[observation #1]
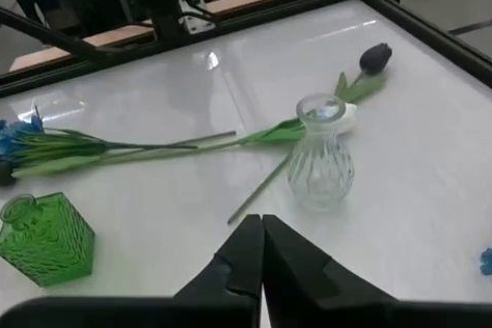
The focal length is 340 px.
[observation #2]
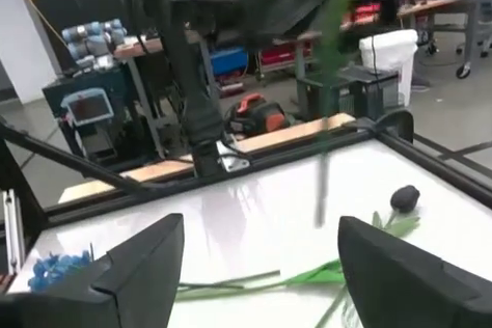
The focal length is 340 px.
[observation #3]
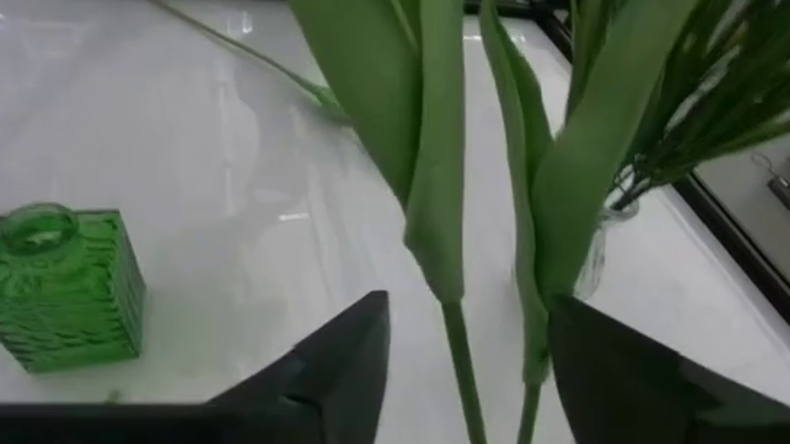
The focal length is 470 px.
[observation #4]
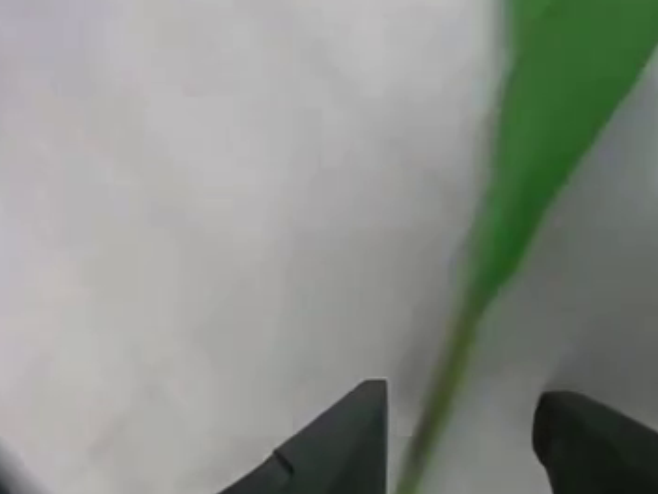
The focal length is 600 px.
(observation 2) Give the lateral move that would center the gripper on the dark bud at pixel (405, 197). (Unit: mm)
right 241

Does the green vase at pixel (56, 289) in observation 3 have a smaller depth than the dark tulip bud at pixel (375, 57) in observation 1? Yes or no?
Yes

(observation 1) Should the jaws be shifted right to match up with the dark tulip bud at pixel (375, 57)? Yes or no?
Yes

